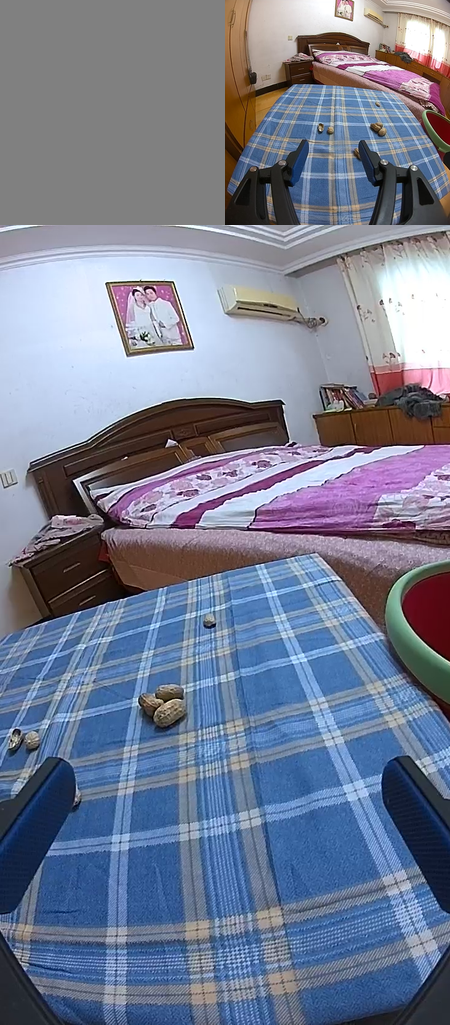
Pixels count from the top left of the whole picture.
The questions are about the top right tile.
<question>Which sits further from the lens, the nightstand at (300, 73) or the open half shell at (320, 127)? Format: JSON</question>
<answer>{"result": "nightstand"}</answer>
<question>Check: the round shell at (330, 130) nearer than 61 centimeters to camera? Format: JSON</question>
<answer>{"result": true}</answer>
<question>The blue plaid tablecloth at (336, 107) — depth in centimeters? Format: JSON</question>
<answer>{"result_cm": 36.7}</answer>
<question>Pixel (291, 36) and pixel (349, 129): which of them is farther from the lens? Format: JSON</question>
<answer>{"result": "pixel (291, 36)"}</answer>
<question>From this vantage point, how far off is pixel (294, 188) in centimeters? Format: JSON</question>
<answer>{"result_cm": 14.4}</answer>
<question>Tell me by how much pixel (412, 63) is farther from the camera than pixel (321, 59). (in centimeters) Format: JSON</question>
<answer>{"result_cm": 60.2}</answer>
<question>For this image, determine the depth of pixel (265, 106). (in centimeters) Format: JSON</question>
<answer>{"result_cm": 131.1}</answer>
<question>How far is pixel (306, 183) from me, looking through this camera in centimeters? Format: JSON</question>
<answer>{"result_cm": 15.8}</answer>
